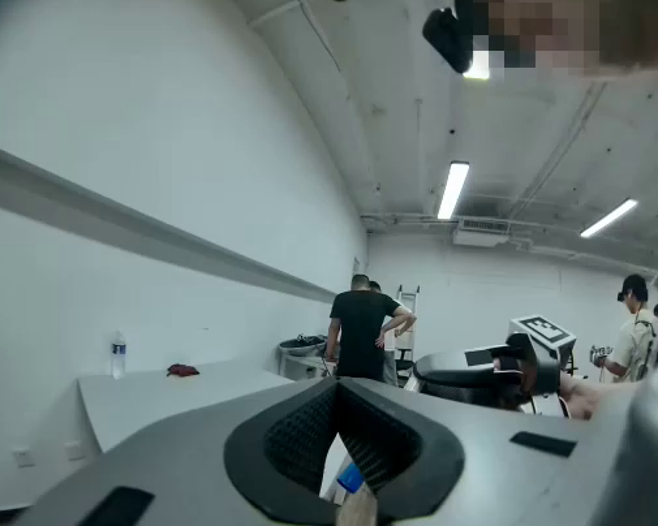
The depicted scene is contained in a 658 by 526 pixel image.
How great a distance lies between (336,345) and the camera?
1.56 metres

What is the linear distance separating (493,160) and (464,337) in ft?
11.40

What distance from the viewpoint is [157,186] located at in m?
0.61

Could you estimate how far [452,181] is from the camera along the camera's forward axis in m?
2.02

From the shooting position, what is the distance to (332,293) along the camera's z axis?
8.679 feet

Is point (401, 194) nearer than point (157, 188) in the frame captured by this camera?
No

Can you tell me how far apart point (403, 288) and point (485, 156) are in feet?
9.83

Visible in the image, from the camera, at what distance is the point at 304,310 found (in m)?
2.13

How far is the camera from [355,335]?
1.42m

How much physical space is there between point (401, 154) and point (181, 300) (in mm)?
2740

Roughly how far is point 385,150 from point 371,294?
1.90 metres

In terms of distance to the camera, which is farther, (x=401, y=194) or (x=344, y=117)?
(x=401, y=194)

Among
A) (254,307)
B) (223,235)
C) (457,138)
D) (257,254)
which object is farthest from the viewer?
(457,138)

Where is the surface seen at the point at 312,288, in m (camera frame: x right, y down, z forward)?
(-0.194, 0.289, 2.219)

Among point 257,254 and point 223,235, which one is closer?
point 223,235

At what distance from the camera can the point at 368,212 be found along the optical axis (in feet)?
12.12

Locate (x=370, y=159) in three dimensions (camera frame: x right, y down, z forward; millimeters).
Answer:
(477, -1211, 2156)

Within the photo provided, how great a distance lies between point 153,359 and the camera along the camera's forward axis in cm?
69.8

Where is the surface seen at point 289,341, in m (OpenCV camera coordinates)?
(-0.385, 0.766, 1.799)

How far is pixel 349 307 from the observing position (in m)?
1.48

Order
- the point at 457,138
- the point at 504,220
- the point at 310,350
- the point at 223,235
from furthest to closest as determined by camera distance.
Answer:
the point at 504,220, the point at 457,138, the point at 310,350, the point at 223,235

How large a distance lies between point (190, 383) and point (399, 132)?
284.4 cm

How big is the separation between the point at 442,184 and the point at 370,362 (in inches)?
111.65
